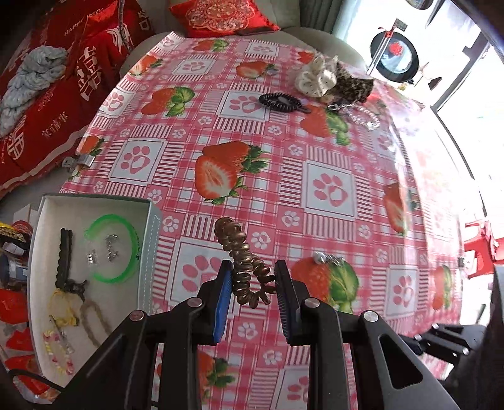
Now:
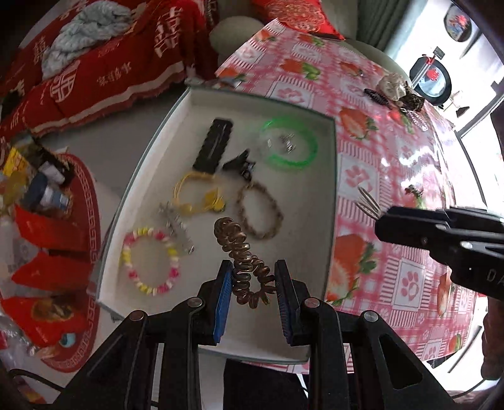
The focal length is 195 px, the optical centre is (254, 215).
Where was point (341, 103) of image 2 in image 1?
[206, 141]
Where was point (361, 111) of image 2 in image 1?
[241, 140]
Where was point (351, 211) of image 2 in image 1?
hidden
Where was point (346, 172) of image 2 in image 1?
[184, 270]
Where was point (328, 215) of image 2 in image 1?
hidden
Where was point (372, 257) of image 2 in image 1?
[227, 372]
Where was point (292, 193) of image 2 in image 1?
[119, 310]
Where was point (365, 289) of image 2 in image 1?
[221, 398]
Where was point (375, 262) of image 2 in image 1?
[233, 376]
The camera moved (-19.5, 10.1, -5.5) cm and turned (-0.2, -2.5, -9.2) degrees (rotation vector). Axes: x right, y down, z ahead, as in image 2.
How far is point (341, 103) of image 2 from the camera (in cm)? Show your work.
Same point in image 1: (206, 141)
Lens distortion: too large to triangulate
Depth ≈ 28.9 cm
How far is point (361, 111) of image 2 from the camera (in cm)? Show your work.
Same point in image 1: (241, 140)
Lens distortion: too large to triangulate
Depth ≈ 29.1 cm
